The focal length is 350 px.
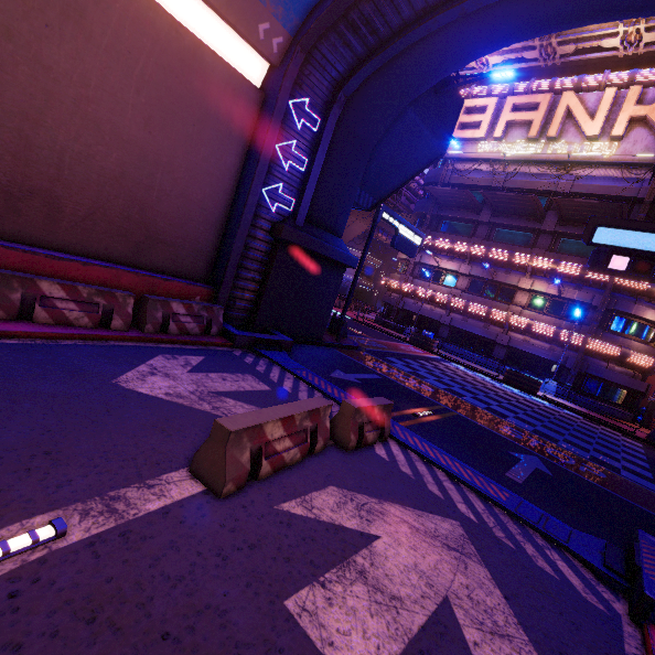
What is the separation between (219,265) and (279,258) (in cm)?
208

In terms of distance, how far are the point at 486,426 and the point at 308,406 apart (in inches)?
326

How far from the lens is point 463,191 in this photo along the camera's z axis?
27290mm

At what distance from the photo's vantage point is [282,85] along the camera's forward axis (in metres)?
10.6

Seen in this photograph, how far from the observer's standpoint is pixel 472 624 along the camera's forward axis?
3682mm

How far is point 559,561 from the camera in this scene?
5327 millimetres

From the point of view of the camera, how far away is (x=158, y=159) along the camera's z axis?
9.52 meters

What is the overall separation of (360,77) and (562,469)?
1361 centimetres

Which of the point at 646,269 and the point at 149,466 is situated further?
the point at 646,269

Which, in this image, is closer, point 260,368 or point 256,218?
point 260,368

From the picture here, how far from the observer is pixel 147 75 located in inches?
342

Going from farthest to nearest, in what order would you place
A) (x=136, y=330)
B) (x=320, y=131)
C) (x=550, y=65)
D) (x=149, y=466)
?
(x=550, y=65) > (x=320, y=131) > (x=136, y=330) > (x=149, y=466)

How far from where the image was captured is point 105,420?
16.5 feet

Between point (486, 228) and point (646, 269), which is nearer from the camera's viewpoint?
point (646, 269)

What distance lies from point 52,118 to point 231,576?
373 inches

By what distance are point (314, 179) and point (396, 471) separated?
33.5ft

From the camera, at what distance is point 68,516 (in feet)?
11.1

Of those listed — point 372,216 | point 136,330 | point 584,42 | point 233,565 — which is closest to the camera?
point 233,565

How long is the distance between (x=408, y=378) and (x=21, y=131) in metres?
13.8

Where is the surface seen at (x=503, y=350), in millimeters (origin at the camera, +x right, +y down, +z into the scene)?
(14277, 1815, 28470)

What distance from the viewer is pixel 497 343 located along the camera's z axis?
93.6 feet

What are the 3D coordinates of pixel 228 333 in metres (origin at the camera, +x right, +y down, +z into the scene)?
(-3.01, 0.18, 10.82)

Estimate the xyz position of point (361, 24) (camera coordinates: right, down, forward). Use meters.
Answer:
(1.00, -9.01, 10.36)
